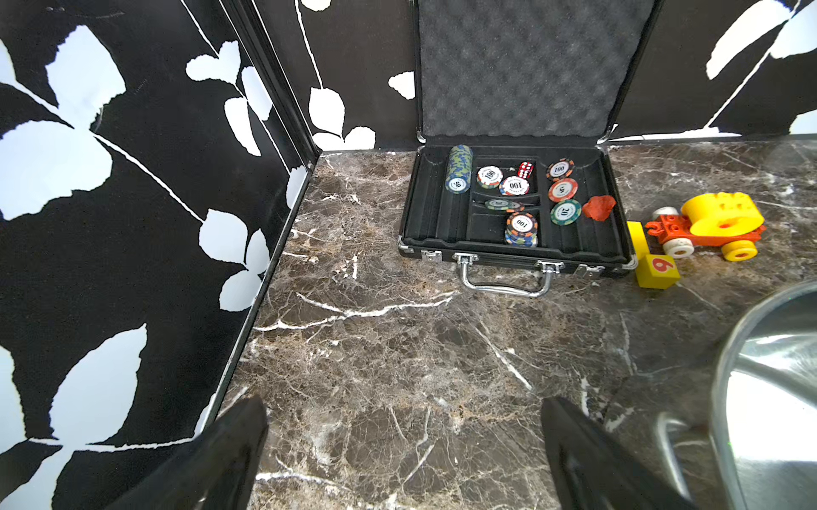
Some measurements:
Is the yellow-and-red toy vehicle to the gripper's left or to its right?
Answer:
right
I'd like the distance from the camera to the yellow-and-red toy vehicle. (in metres)
Answer:
roughly 0.329m
